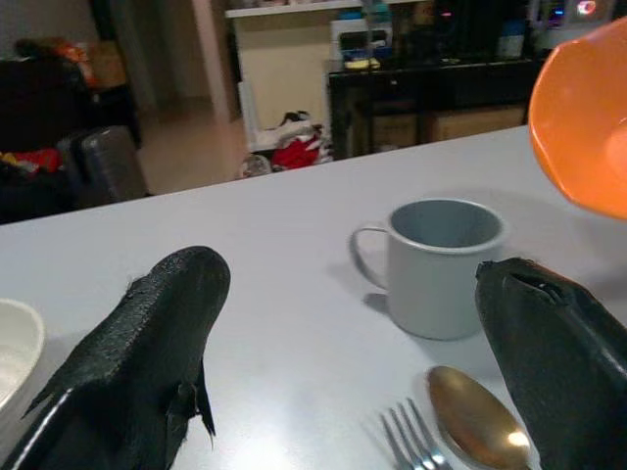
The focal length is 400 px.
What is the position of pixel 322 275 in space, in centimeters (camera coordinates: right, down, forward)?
(0.5, 3.7, 37.6)

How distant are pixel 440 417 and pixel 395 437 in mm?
28

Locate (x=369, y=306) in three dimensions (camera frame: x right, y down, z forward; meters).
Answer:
(0.043, 0.058, 0.330)

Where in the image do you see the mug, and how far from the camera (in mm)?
(435,264), 254 mm

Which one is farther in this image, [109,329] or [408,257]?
[408,257]

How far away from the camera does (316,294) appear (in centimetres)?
35.1

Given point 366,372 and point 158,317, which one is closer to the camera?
point 158,317

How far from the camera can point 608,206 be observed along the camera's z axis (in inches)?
9.64

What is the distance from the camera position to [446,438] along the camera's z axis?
22.1 centimetres

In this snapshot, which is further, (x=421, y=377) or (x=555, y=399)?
(x=421, y=377)

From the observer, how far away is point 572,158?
27.8cm

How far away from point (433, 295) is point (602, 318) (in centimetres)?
20.4

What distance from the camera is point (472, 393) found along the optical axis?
23.0cm

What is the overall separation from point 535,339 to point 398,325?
0.763ft

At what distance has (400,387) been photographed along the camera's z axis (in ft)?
0.844

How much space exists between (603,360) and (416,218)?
26.6 cm

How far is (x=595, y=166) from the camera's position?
0.282m

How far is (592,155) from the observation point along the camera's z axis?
11.37 inches
